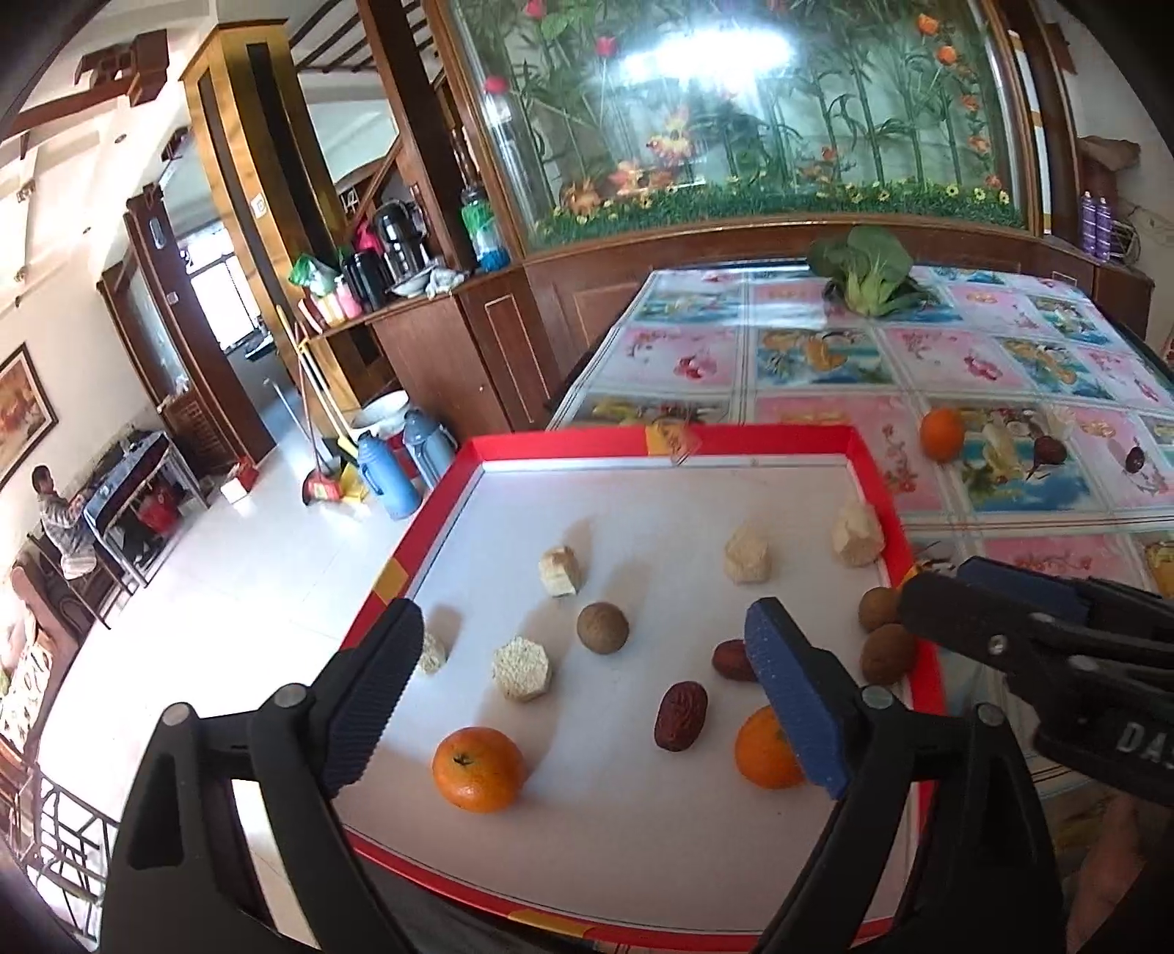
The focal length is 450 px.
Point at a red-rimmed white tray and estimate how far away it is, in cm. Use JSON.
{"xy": [629, 842], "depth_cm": 12.3}
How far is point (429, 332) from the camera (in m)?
1.417
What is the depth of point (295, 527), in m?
1.860
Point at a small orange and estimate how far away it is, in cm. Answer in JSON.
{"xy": [764, 756], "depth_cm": 11.8}
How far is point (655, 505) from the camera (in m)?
0.258
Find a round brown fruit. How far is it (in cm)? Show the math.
Pixel: (601, 627)
Edges: (583, 608), (621, 646)
Apparent span = √((621 − 583)² + (646 − 608)²) = 54 px
Physical span ≈ 2.3 cm
Distance = focal length × physical span / apparent span = 450 × 2.3 / 54 = 19.2 cm
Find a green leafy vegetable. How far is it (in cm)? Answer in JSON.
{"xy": [866, 266], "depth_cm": 37.1}
